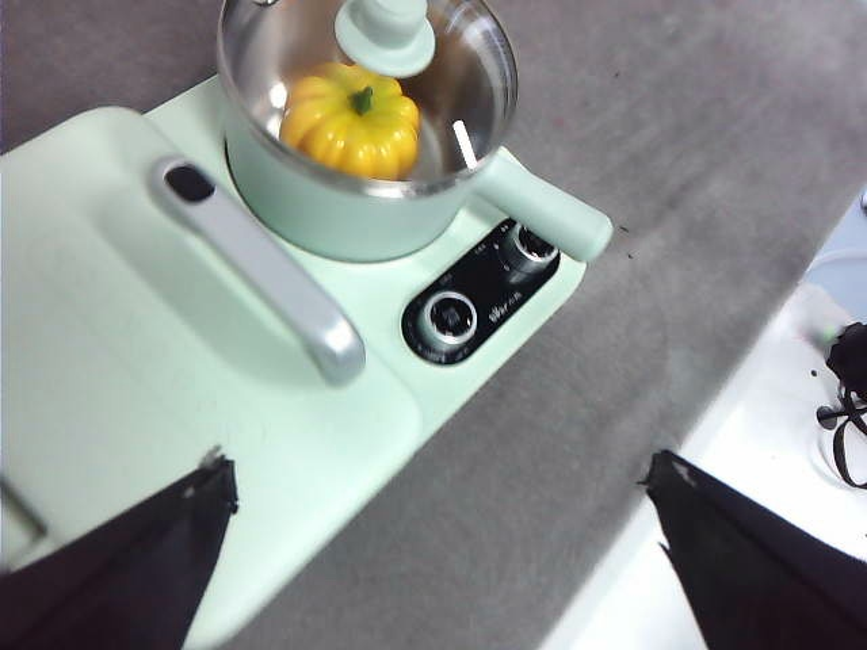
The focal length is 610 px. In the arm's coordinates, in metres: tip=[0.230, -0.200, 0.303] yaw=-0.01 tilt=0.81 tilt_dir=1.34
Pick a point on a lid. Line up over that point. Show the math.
Lid: at (416, 34)
Where the gripper would land: (344, 561)
Offset right in the picture ≈ 0.007 m
Offset up in the picture ≈ 0.226 m
Picture right, in the arm's axes = (cos(yaw), sin(yaw)) = (cos(-0.01), sin(-0.01)) = (1.000, -0.010)
Picture up, in the arm's axes = (-sin(yaw), cos(yaw)) = (0.010, 1.000)
Move = offset right × picture right + offset up × picture up = 0.007 × (1.000, -0.010) + 0.226 × (0.010, 1.000) = (0.009, 0.226) m
Target = tip + move = (0.230, -0.200) + (0.009, 0.226) = (0.239, 0.026) m
Length of the move = √(0.009² + 0.226²) = 0.226 m
Lined up to begin with (within 0.02 m)? 0.226 ≥ 0.02, so no
